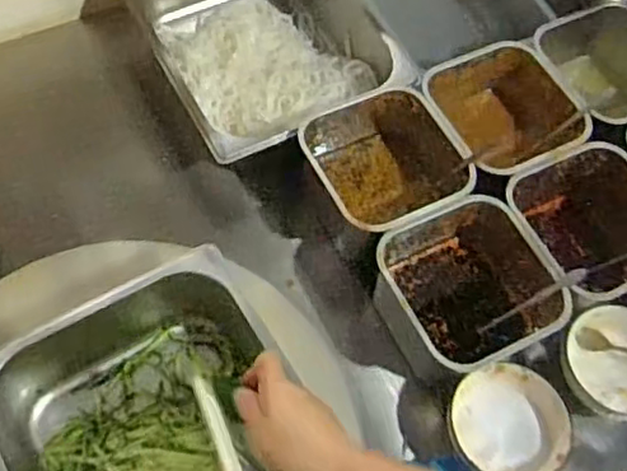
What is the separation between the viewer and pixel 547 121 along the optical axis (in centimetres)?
88.4

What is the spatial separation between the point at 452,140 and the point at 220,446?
42.6 centimetres

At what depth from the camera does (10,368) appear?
2.244ft

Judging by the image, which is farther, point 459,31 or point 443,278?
point 459,31

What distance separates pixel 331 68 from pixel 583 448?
55.0 cm

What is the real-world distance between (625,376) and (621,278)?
0.423ft

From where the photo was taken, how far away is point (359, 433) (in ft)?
2.505

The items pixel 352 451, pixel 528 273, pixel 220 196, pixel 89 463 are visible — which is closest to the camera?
pixel 352 451

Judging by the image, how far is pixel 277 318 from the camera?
79.2 centimetres

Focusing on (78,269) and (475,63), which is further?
(475,63)

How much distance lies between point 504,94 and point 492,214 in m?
0.199

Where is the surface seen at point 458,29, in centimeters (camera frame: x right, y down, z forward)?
(20.9, -29.7, 106.1)

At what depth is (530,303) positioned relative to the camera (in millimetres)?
783

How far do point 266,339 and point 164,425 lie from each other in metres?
0.139

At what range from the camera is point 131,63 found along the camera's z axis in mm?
956

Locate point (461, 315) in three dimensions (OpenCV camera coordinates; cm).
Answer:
(15.7, 8.5, 79.7)

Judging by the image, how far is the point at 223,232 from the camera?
0.898 meters

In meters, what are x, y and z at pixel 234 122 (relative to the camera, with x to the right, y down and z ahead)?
(-0.095, -0.135, 0.876)

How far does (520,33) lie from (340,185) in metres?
0.354

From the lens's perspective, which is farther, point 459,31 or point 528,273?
point 459,31

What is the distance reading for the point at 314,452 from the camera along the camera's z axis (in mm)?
540

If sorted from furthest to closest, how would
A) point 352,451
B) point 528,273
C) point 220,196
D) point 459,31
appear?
point 459,31
point 220,196
point 528,273
point 352,451

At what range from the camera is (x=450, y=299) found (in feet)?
2.623
